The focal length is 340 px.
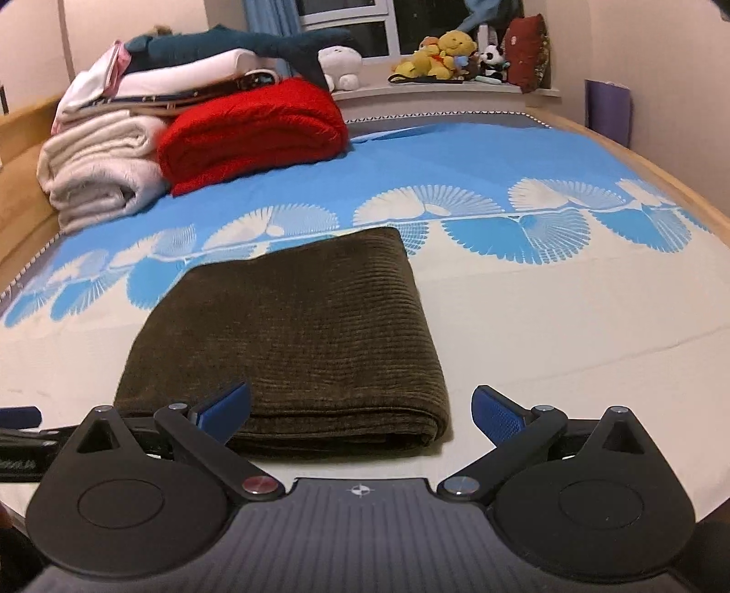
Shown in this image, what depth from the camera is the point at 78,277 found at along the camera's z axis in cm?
67.5

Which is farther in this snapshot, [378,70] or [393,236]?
[378,70]

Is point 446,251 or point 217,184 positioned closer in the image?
point 446,251

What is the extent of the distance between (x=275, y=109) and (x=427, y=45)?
1.052 m

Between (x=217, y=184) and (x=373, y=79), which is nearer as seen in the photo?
(x=217, y=184)

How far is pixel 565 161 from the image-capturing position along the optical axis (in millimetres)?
753

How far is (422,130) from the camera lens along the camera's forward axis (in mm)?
1052

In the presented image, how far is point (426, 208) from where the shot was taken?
620mm

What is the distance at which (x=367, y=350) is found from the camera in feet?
1.034

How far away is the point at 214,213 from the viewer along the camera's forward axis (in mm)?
780

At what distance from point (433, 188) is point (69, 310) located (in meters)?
0.852

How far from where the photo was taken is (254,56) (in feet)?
2.879

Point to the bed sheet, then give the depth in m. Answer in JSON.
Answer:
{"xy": [548, 319], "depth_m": 0.368}

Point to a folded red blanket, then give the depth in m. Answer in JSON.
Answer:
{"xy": [256, 128], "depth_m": 0.849}

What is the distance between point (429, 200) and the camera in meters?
0.644

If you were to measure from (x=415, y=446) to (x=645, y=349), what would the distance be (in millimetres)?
302

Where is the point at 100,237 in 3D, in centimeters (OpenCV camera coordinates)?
(-84.8, -23.2, 86.4)

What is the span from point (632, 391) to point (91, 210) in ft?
4.912

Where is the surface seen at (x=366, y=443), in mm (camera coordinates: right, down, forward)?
(5, 118, 284)
